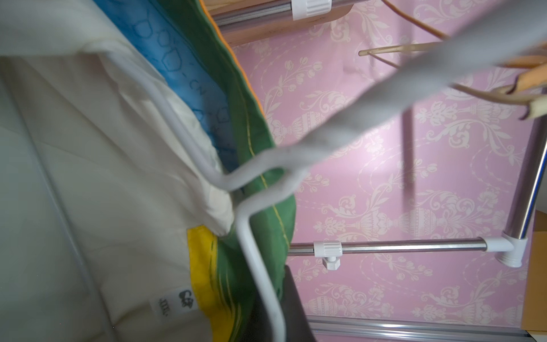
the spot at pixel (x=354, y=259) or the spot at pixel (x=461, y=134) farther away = The spot at pixel (x=354, y=259).
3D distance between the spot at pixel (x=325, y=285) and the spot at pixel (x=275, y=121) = 20.4 in.
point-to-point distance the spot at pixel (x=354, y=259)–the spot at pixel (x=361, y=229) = 3.8 in.
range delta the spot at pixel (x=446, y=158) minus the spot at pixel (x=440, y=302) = -3.2 in.
